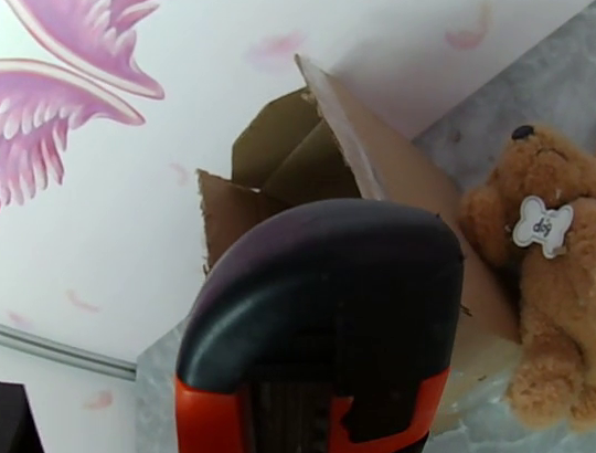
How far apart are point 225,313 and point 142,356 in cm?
91.6

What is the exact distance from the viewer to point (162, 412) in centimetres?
74.9

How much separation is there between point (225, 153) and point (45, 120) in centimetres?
21.6

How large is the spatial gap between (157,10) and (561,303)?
409mm

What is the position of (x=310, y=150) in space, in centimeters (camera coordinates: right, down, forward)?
(1.2, -6.8, 42.0)

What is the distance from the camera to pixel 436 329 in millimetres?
55

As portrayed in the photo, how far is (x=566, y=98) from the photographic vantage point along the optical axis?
1.309ft

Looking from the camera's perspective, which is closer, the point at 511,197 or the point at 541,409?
the point at 541,409

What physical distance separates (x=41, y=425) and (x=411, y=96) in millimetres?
841

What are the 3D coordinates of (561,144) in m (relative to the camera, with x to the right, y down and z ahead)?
(0.186, -0.061, 0.285)

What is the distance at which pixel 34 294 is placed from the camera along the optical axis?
699 millimetres

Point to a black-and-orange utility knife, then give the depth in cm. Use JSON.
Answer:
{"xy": [320, 367], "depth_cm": 5.7}

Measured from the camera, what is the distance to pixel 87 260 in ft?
2.137

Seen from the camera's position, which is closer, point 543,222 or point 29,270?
point 543,222

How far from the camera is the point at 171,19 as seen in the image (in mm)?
399

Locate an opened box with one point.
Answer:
[342,168]

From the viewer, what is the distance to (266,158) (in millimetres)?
408

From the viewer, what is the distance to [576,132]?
380mm

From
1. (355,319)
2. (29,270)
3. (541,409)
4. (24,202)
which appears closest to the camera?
(355,319)
